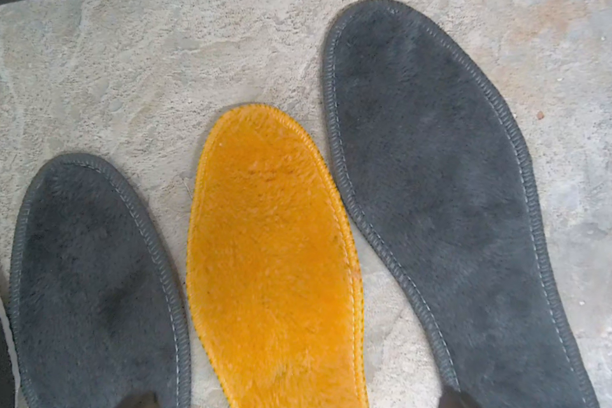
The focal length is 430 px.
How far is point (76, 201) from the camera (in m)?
0.200
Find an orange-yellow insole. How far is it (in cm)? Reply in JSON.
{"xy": [272, 266], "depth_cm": 19.8}
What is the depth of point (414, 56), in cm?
20.3
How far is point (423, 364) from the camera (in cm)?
19.9
